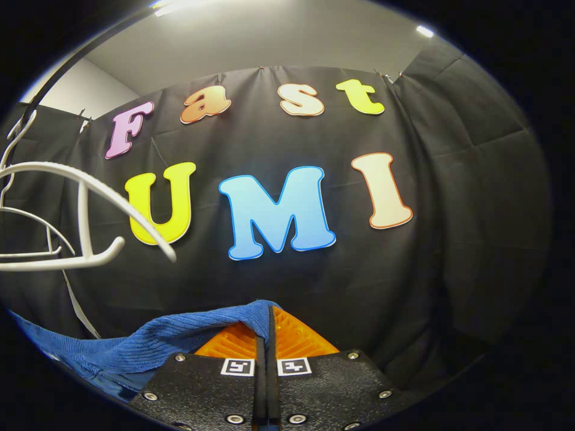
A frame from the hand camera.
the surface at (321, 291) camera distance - 21 in.
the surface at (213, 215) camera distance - 22 in.
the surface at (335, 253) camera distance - 22 in.
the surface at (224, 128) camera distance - 24 in.
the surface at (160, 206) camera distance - 22 in.
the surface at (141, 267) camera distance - 20 in.
